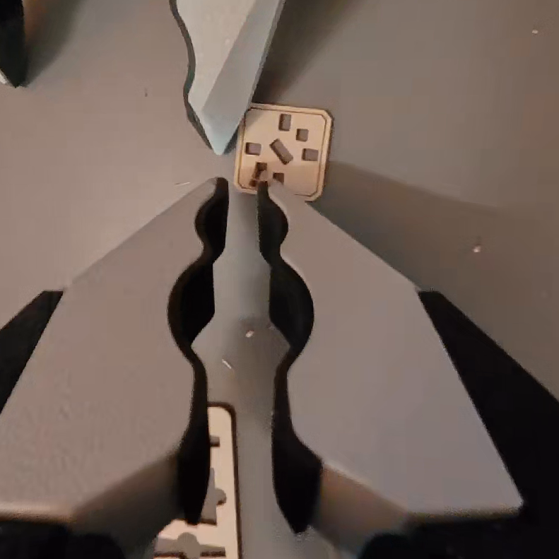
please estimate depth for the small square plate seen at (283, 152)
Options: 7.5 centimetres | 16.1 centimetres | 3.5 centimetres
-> 16.1 centimetres
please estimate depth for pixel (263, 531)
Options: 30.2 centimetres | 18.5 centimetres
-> 18.5 centimetres
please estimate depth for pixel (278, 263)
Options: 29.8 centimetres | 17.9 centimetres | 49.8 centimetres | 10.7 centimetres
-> 10.7 centimetres
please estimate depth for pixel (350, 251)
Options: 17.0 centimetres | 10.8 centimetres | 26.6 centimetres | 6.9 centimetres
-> 10.8 centimetres
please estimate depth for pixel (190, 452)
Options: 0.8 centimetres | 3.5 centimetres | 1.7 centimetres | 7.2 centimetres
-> 7.2 centimetres
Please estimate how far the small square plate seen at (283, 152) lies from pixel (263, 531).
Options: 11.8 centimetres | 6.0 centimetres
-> 11.8 centimetres
